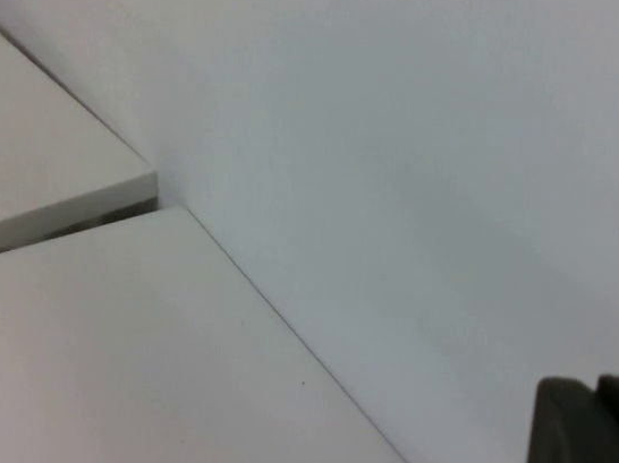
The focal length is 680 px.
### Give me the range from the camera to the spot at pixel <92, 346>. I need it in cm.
53.6 centimetres.

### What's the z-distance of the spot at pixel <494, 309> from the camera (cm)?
34.4 centimetres.

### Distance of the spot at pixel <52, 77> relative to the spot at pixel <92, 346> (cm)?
44.4 centimetres.

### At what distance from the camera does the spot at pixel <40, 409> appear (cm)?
48.6 centimetres.

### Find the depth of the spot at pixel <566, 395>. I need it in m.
0.104 metres.

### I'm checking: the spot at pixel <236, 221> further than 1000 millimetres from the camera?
No.

